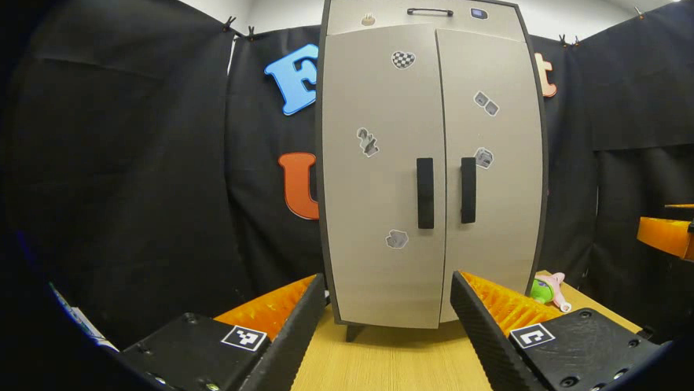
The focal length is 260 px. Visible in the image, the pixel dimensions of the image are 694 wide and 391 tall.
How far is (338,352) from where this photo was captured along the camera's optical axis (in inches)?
21.71

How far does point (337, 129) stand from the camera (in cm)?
45.9

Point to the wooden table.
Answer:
[395,378]

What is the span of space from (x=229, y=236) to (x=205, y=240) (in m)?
0.124

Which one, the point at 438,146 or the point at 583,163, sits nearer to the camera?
the point at 438,146

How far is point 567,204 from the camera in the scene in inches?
30.97

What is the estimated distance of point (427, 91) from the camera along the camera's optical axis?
0.397m

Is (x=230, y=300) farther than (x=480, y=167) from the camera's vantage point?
Yes

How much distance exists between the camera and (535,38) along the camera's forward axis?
0.720 meters

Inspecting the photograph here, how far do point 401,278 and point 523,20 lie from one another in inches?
29.75

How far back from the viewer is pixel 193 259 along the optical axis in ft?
2.612

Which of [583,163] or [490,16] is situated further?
[583,163]

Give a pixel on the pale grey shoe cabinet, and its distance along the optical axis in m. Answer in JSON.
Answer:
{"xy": [380, 118], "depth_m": 0.431}

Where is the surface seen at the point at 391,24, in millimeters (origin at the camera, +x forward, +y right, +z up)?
(428, 79, 424)

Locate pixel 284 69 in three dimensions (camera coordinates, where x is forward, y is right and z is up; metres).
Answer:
(0.935, -0.296, 0.595)

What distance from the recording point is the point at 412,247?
0.459m

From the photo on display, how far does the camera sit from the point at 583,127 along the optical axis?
0.720m

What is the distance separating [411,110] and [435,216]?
22.4cm

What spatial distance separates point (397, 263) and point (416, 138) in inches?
10.82
